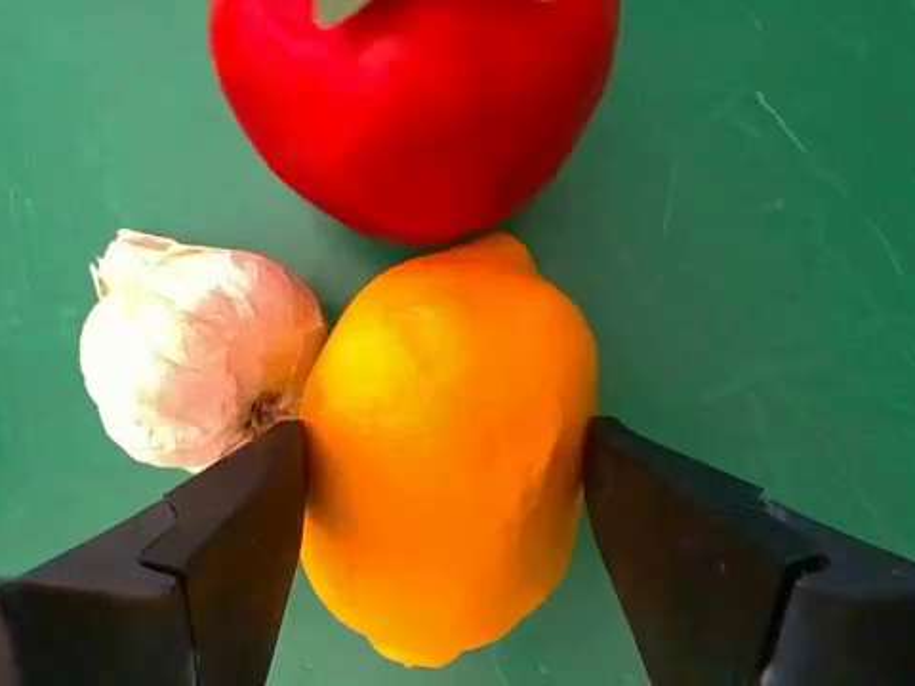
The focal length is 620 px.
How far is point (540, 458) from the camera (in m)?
0.099
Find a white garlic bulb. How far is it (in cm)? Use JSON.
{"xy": [212, 288], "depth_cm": 10.7}
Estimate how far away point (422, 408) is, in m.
0.096
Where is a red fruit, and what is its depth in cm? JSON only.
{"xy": [467, 140], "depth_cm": 8.5}
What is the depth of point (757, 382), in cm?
13.0
